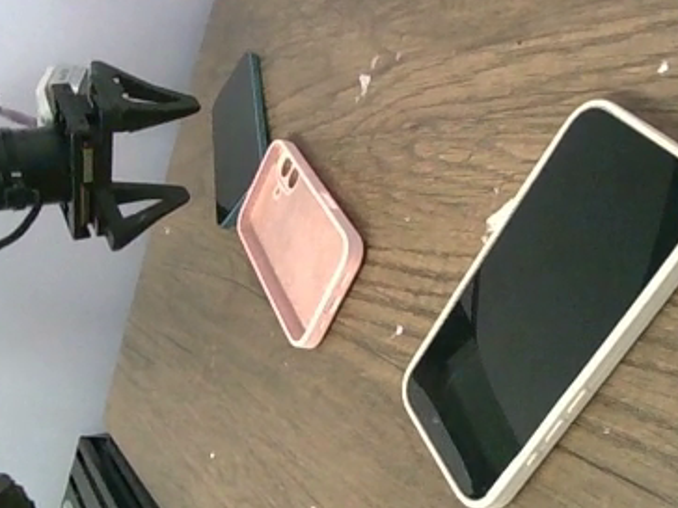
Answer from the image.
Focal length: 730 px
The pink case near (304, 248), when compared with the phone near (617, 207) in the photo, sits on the left.
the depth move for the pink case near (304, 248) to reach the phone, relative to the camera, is closer
